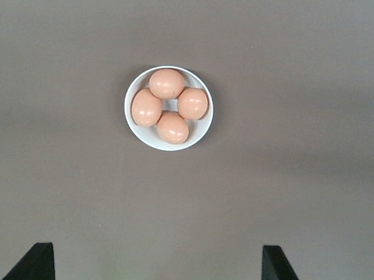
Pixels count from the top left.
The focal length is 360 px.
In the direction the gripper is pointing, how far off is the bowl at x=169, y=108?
0.338 m
